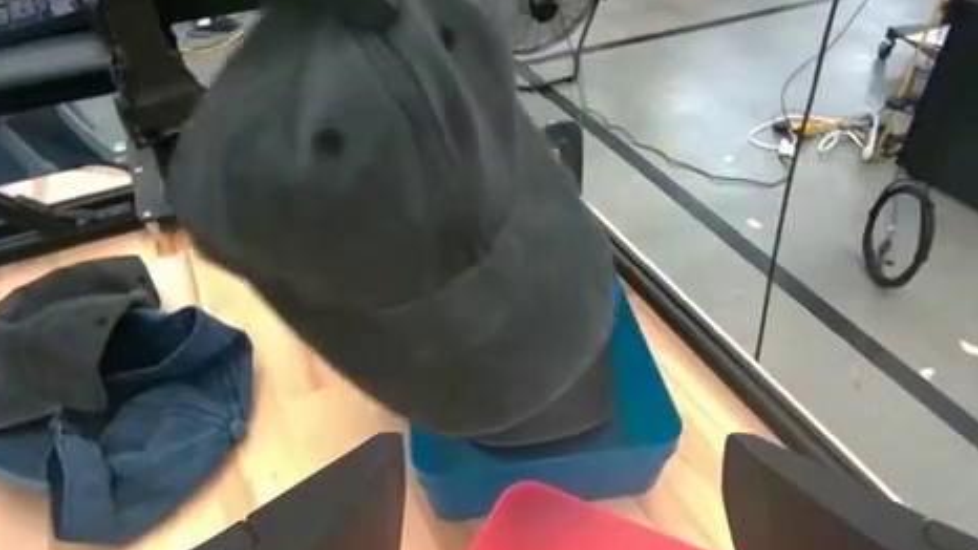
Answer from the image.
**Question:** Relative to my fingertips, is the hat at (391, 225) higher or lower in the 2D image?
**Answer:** Higher.

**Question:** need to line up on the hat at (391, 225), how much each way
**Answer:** Left 0.051 m / up 0.011 m.

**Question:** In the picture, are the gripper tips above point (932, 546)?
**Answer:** Yep.

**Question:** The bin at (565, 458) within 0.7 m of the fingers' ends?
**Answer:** Yep.

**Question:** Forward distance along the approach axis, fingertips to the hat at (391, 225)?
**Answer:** 0.144 m.

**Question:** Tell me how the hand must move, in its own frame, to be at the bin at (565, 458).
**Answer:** Right 0.028 m / down 0.170 m / forward 0.297 m.

